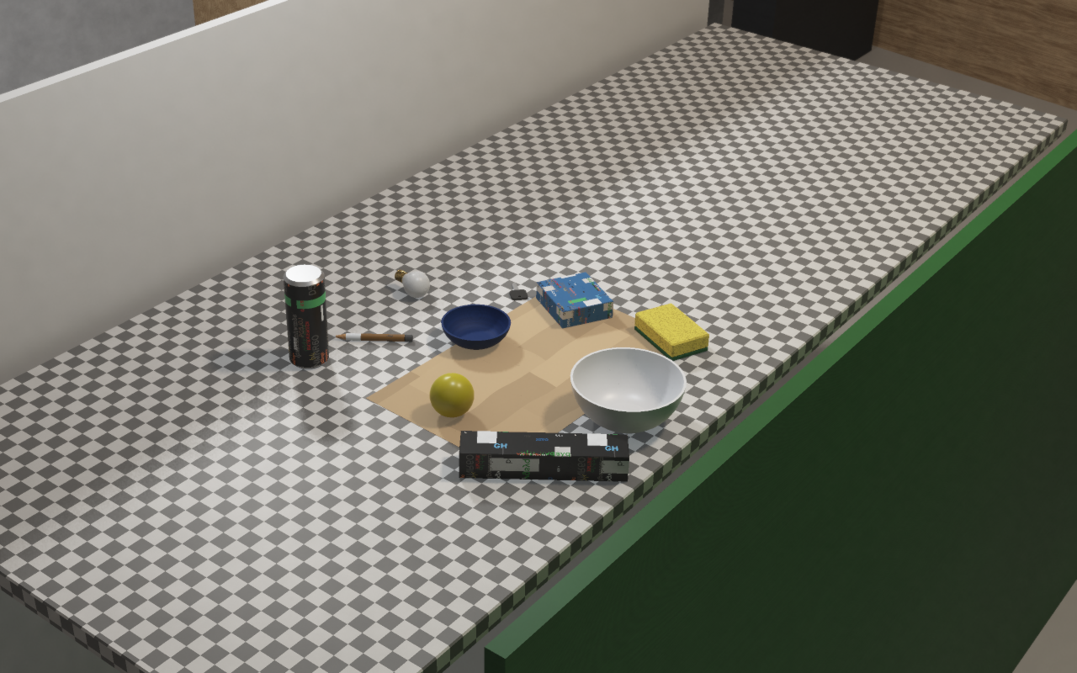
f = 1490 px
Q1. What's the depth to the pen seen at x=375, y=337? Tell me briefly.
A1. 205 centimeters or so.

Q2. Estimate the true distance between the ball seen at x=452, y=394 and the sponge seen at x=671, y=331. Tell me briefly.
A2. Looks like 35 centimeters.

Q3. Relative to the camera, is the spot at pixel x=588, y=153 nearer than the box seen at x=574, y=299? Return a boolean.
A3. False

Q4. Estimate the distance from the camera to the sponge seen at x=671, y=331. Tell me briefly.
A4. Approximately 204 centimeters.

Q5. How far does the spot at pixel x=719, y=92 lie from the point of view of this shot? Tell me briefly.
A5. 283 centimeters from the camera.

